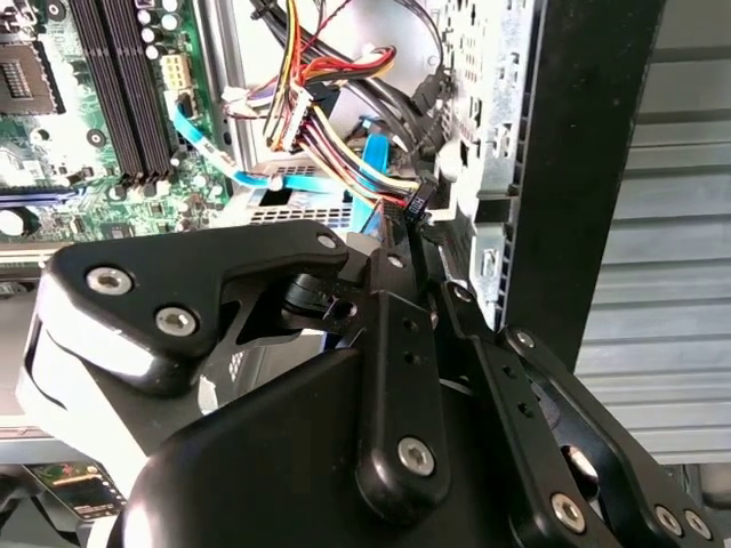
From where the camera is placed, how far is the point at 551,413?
0.11 m

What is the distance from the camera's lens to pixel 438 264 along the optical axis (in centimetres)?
14.6

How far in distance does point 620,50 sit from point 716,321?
0.38 meters

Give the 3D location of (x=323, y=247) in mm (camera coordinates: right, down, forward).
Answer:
(-10, -6, 113)

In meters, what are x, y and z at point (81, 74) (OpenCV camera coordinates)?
(-0.180, -0.126, 0.285)

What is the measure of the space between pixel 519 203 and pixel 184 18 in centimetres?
23.5

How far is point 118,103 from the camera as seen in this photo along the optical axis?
0.29 m

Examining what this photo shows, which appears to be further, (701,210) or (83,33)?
(701,210)

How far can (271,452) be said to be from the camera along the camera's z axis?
6.3cm

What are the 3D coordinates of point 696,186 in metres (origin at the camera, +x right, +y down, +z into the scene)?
(0.257, -0.066, 0.345)

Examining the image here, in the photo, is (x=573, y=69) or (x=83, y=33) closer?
(x=573, y=69)

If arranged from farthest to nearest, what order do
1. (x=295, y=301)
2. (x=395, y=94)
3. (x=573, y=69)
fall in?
1. (x=395, y=94)
2. (x=573, y=69)
3. (x=295, y=301)

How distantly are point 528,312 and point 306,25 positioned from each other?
0.21 meters

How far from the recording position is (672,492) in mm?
89

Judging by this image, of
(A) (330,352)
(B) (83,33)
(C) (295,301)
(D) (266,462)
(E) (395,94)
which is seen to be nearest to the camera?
(D) (266,462)

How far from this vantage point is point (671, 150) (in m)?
0.33

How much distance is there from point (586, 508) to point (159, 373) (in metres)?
0.07

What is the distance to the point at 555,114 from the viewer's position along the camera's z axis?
0.15 metres

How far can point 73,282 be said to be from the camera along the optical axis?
6.8 cm

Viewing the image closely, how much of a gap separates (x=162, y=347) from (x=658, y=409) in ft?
1.75

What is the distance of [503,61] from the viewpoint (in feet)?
0.47

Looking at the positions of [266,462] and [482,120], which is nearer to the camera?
[266,462]

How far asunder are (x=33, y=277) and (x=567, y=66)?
1.300ft
